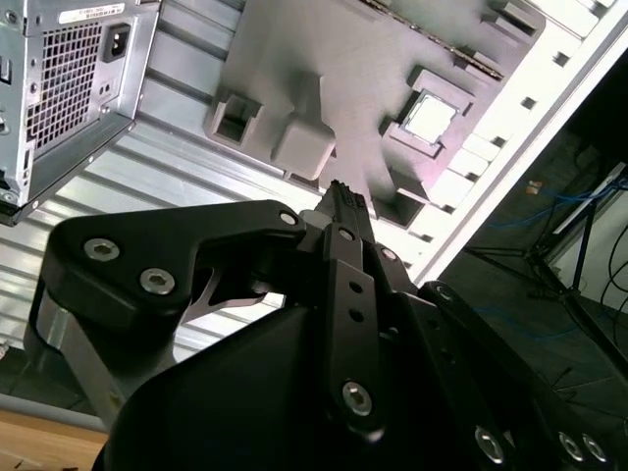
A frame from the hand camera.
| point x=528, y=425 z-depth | 3 in |
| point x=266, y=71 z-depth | 13 in |
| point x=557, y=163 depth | 51 in |
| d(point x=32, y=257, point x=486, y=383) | 19 in |
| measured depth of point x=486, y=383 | 4 in |
